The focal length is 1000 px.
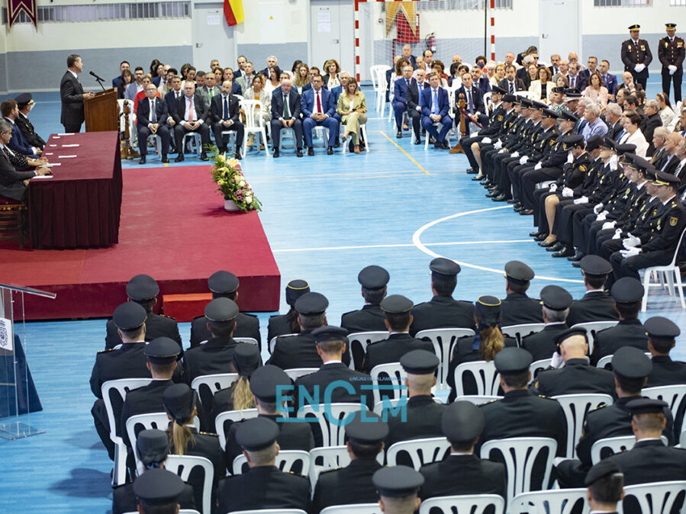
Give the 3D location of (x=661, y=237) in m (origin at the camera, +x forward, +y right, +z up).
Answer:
(9.91, 3.16, 0.19)

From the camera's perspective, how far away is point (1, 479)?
6676 millimetres

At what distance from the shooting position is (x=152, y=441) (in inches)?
182

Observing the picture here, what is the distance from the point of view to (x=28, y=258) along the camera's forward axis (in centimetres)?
1083

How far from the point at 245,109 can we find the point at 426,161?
147 inches

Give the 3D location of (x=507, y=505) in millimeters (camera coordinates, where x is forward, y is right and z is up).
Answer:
(5204, 857, -1292)

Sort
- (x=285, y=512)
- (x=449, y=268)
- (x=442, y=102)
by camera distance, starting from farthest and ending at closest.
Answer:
(x=442, y=102)
(x=449, y=268)
(x=285, y=512)

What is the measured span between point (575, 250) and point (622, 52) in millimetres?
13918

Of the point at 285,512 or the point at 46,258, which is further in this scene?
the point at 46,258

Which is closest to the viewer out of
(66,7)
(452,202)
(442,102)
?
(452,202)

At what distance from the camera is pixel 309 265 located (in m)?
11.7

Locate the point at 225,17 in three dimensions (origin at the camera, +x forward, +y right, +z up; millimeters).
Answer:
(29417, -3455, 7034)

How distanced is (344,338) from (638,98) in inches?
479

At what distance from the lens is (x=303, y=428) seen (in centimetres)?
517

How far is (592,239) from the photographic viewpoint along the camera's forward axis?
436 inches

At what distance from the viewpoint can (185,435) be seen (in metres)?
5.06

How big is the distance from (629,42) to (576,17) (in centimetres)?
687

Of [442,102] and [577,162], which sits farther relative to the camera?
[442,102]

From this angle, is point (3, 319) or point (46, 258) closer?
point (3, 319)

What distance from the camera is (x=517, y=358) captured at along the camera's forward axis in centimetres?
527

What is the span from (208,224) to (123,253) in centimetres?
169

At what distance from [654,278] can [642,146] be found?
9.96 feet

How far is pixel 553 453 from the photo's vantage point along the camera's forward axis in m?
5.15
